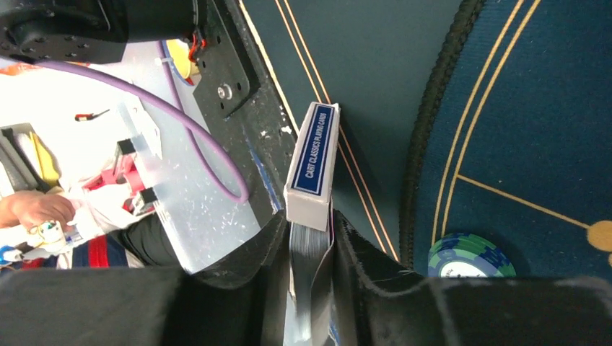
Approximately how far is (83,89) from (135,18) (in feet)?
8.452

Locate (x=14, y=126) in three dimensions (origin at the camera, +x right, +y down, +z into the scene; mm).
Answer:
(-1847, -316, 1922)

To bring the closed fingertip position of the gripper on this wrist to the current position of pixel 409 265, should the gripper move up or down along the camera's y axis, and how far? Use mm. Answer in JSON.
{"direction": "down", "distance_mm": 27}

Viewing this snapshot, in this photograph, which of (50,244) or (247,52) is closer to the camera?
(247,52)

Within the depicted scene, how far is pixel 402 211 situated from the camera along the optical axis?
178mm

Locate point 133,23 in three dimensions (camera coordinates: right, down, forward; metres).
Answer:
(-0.127, -0.110, 0.221)

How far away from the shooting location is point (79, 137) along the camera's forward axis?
2.150 metres

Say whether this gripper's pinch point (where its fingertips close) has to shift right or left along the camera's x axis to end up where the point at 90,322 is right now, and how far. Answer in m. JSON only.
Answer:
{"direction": "left", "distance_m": 0.020}

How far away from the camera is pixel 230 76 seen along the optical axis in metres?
0.255

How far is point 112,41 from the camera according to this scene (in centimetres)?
20.8

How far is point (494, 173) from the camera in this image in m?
0.133

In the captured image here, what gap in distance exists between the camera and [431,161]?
0.504 ft

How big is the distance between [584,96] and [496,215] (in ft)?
0.187

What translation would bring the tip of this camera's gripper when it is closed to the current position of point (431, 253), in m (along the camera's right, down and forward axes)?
(0.064, 0.013, 0.012)

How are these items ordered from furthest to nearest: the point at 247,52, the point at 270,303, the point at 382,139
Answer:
1. the point at 247,52
2. the point at 382,139
3. the point at 270,303

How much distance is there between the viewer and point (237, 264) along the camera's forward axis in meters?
0.082

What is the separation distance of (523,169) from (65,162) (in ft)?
8.509

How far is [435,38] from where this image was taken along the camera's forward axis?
133mm

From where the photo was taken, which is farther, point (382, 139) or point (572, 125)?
point (382, 139)

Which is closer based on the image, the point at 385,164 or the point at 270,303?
the point at 270,303

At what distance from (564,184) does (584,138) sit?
18 millimetres

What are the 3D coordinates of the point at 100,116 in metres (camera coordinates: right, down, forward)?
(-1.538, -0.445, 2.260)

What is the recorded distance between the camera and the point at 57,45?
0.190 m

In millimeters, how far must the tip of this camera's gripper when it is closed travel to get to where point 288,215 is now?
37

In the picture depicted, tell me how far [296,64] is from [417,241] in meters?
0.134

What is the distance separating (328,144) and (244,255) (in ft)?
0.190

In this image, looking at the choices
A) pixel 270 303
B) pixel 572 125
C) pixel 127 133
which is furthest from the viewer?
pixel 127 133
